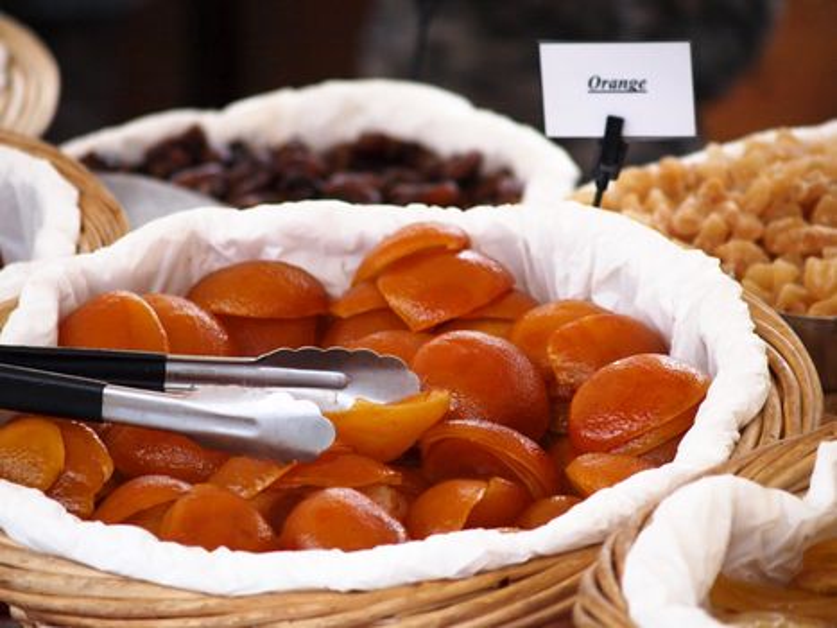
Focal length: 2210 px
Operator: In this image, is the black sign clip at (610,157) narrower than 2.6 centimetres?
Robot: yes
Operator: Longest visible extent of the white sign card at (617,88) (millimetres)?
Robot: 84 millimetres
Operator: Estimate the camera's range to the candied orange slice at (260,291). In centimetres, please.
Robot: 122.1 centimetres
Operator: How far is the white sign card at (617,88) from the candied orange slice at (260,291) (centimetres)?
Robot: 23.2 centimetres
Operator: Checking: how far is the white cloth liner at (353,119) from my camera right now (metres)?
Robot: 1.755 metres
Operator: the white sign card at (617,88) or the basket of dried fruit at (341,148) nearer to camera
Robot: the white sign card
